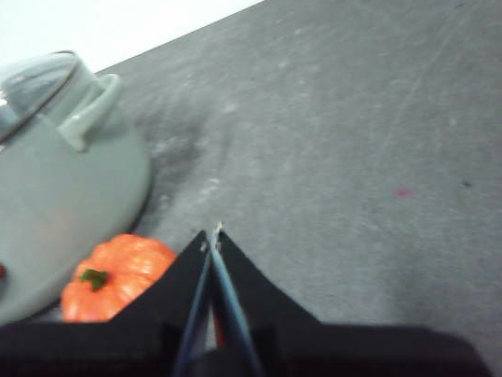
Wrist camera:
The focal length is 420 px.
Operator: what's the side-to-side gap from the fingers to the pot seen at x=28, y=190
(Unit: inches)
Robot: 5.0 in to the left
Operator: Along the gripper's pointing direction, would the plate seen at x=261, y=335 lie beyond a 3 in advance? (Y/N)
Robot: plate not visible
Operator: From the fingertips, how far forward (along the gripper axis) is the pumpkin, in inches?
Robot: approx. 4.0 in
